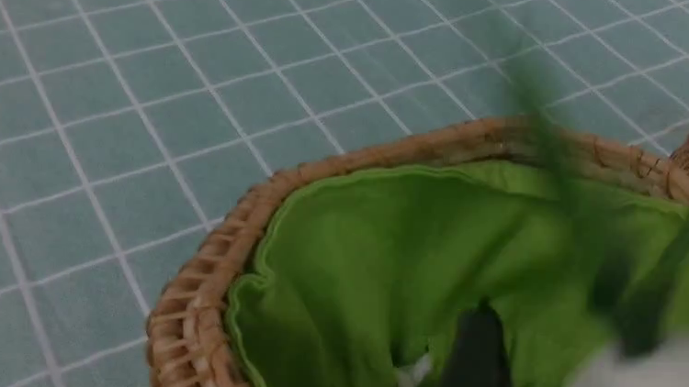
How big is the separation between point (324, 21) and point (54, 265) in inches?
9.26

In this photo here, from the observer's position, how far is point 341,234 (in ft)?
0.777

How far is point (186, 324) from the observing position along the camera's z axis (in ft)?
0.668

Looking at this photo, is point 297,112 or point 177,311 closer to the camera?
point 177,311

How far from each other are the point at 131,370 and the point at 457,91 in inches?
9.55

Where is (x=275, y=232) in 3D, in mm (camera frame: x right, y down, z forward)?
(-18, 10, 222)

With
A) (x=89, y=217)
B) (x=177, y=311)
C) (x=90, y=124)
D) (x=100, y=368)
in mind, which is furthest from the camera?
(x=90, y=124)

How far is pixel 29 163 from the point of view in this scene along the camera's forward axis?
0.434 m

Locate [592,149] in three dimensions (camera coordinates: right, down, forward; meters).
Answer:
(0.081, -0.014, 0.265)

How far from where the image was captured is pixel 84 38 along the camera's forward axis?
51.3 cm

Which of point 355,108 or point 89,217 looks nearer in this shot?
point 89,217

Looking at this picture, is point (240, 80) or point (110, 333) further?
point (240, 80)

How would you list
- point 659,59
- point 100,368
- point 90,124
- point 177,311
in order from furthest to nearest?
1. point 659,59
2. point 90,124
3. point 100,368
4. point 177,311

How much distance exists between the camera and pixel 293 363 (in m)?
0.230

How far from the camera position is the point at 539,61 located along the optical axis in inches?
20.11

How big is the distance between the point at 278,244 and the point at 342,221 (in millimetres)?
22

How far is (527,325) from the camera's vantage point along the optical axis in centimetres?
27.1

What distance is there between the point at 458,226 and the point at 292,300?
0.057m

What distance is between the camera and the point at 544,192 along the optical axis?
249 millimetres

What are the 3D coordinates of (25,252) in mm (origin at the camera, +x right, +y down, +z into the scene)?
(-143, 27, 393)

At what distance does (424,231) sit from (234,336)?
7.1 cm

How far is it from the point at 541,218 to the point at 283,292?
8.3 centimetres

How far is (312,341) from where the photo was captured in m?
0.236
